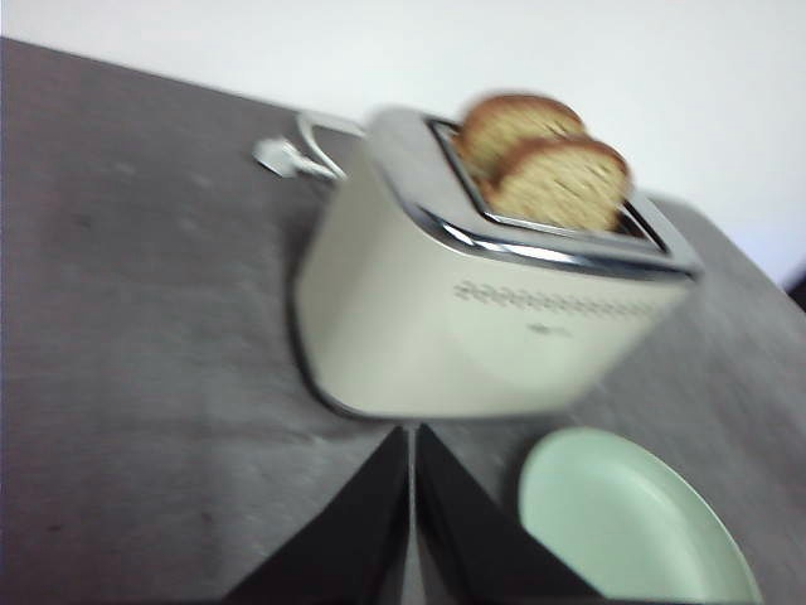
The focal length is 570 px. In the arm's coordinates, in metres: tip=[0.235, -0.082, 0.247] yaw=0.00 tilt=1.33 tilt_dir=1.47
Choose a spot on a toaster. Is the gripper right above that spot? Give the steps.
Toaster: pixel (479, 316)
Spot straight below the gripper: below the image
Offset right in the image: about 0.077 m
Offset up in the image: about 0.193 m
Image right, in the arm's axes = (cos(yaw), sin(yaw)) = (cos(0.00), sin(0.00)) = (1.000, 0.000)
Image up, in the arm's axes = (-sin(yaw), cos(yaw)) = (0.000, 1.000)
Move = offset right * image right + offset up * image up = 0.077 * (1.000, 0.000) + 0.193 * (0.000, 1.000) = (0.077, 0.193) m
New position = tip + move = (0.235, -0.082) + (0.077, 0.193) = (0.312, 0.111) m
Distance to move = sqrt(0.077^2 + 0.193^2) = 0.208 m
Lined up (within 0.02 m)? 0.208 >= 0.02, so no
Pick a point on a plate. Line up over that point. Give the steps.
Plate: pixel (630, 523)
Spot straight below the gripper: below the image
Offset right in the image: about 0.275 m
Offset up in the image: about 0.188 m
Image right, in the arm's axes = (cos(yaw), sin(yaw)) = (cos(0.00), sin(0.00)) = (1.000, 0.000)
Image up, in the arm's axes = (-sin(yaw), cos(yaw)) = (0.000, 1.000)
Move = offset right * image right + offset up * image up = 0.275 * (1.000, 0.000) + 0.188 * (0.000, 1.000) = (0.275, 0.188) m
New position = tip + move = (0.235, -0.082) + (0.275, 0.188) = (0.510, 0.106) m
Distance to move = sqrt(0.275^2 + 0.188^2) = 0.333 m
Lined up to begin with (within 0.02 m)? 0.333 >= 0.02, so no
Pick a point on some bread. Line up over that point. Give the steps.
Bread: pixel (557, 183)
Spot straight below the gripper: below the image
Offset right in the image: about 0.101 m
Offset up in the image: about 0.250 m
Image right, in the arm's axes = (cos(yaw), sin(yaw)) = (cos(0.00), sin(0.00)) = (1.000, 0.000)
Image up, in the arm's axes = (-sin(yaw), cos(yaw)) = (0.000, 1.000)
Move = offset right * image right + offset up * image up = 0.101 * (1.000, 0.000) + 0.250 * (0.000, 1.000) = (0.101, 0.250) m
New position = tip + move = (0.235, -0.082) + (0.101, 0.250) = (0.336, 0.168) m
Distance to move = sqrt(0.101^2 + 0.250^2) = 0.270 m
Lined up to begin with (within 0.02 m)? 0.270 >= 0.02, so no
